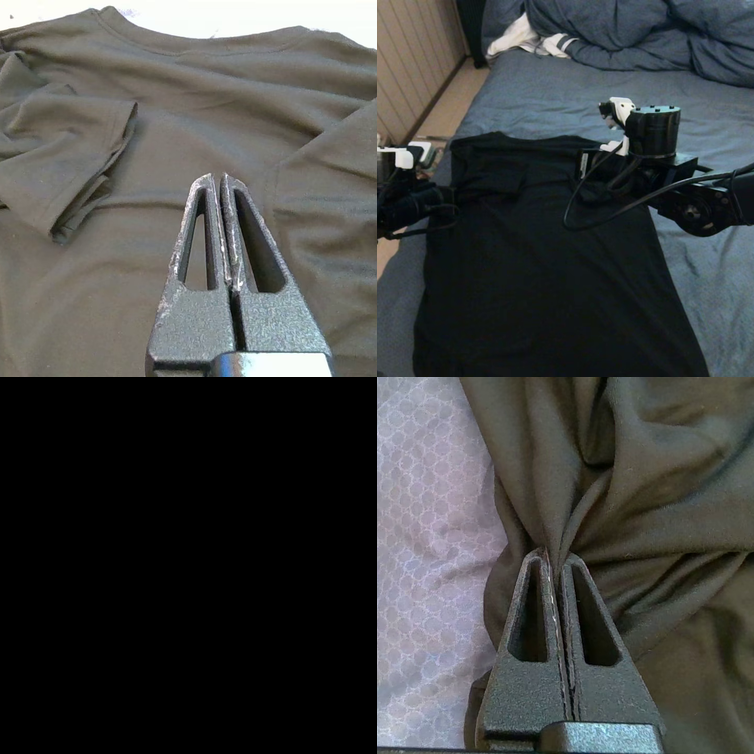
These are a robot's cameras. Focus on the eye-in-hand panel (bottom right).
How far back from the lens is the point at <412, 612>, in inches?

Looking through the camera, the point at <412, 612> is about 5 in away.

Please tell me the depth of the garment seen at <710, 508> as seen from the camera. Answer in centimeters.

Measured from the camera, the garment seen at <710, 508> is 14 cm away.

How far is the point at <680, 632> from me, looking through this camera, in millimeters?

The depth of the point at <680, 632> is 143 mm.

